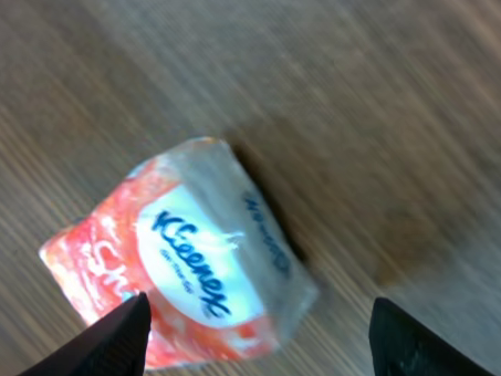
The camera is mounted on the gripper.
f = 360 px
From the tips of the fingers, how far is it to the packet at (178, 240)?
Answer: approximately 30 mm
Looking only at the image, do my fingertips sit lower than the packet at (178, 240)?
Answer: yes
